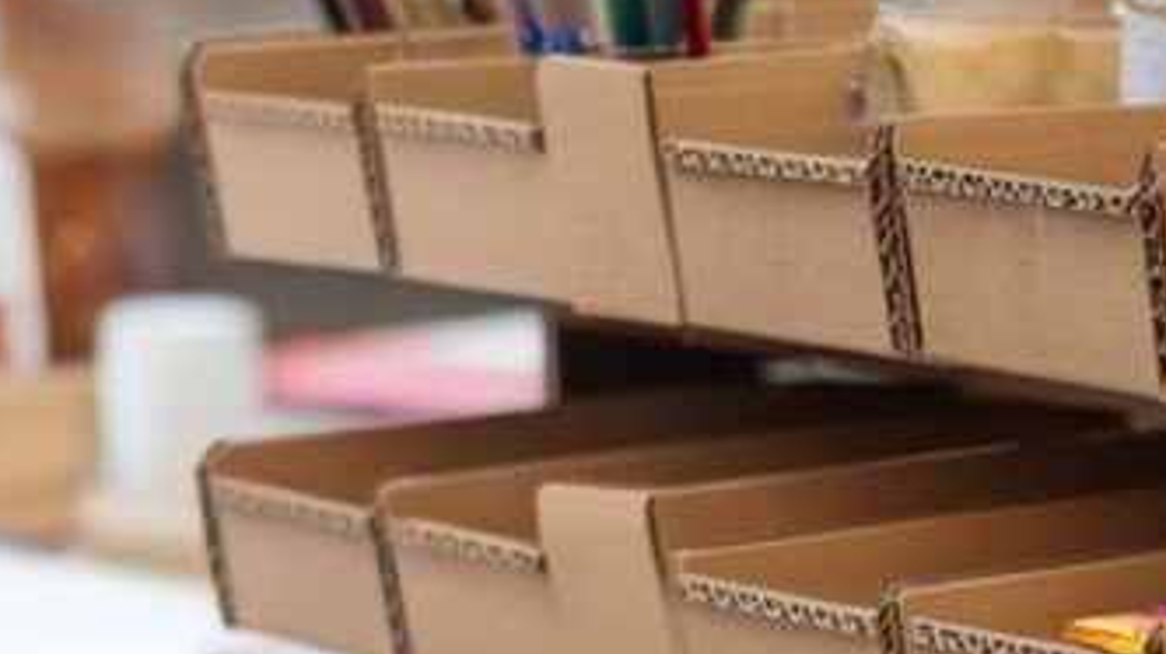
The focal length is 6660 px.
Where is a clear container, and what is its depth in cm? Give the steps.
Location: (978, 36)
Opposite edges: (870, 29), (1108, 43)
Size in pixels = √((1108 - 870)² + (43 - 29)²) = 238 px
Physical size ≈ 6.2 cm
Distance from the camera = focal length · physical size / size in pixels = 6660 · 6.2 / 238 = 173.5 cm
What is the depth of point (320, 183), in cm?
172.2
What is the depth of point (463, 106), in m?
1.717
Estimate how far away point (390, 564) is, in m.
1.719
